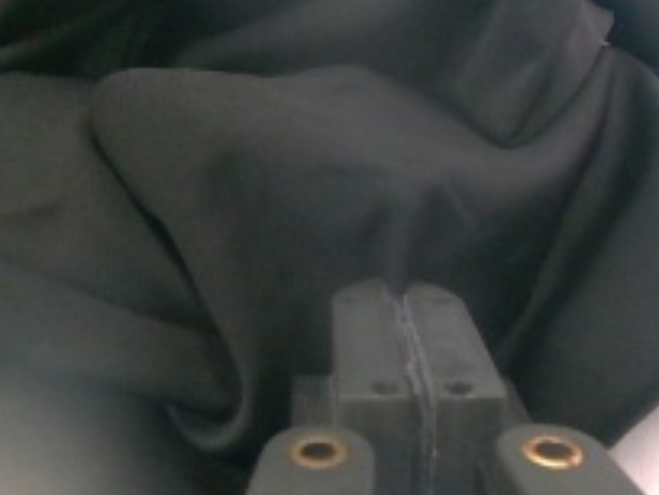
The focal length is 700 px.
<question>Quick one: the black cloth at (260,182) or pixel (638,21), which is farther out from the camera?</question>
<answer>Pixel (638,21).</answer>
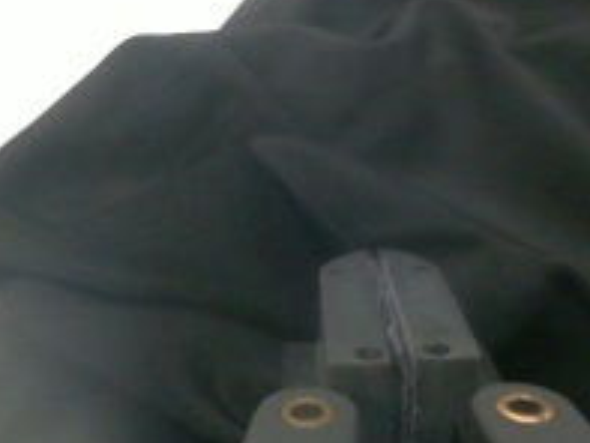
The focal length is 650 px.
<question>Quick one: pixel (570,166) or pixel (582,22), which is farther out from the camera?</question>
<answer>Pixel (582,22).</answer>
